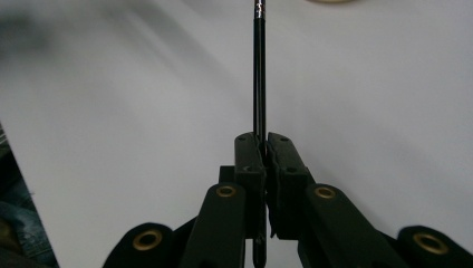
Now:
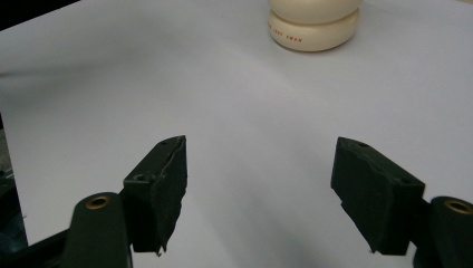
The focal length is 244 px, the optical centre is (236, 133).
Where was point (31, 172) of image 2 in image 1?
[31, 147]
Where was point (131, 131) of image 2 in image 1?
[132, 99]
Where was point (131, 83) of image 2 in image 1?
[125, 41]
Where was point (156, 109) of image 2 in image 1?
[158, 73]
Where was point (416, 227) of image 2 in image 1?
on the gripper
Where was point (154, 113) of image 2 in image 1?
[156, 77]
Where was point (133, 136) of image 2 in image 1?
[136, 105]
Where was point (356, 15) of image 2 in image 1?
out of view
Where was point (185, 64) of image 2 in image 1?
[185, 16]
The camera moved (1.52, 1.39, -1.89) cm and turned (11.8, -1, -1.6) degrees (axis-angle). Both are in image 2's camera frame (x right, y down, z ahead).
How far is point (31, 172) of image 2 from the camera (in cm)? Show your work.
In image 1: (31, 147)
Lens distortion: small
Corrected for the turn = (31, 147) rotated by (-11.8, 1, 1.6) degrees = (31, 192)
Shift in y = 192 - 172 = 20 px
Pixels from centre = 192 - 133 = 59 px
Depth = (focal length * move down - pixels from centre * move ahead) / shift = (244 * 1.39 - 59 * (-1.89)) / 20 = (339.16 - (-111.51)) / 20 = 450.67 / 20 = 22.5 cm
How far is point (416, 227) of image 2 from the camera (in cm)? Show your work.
In image 1: it moves with the camera, so can't triangulate
Depth by eye ~ 6.7 cm
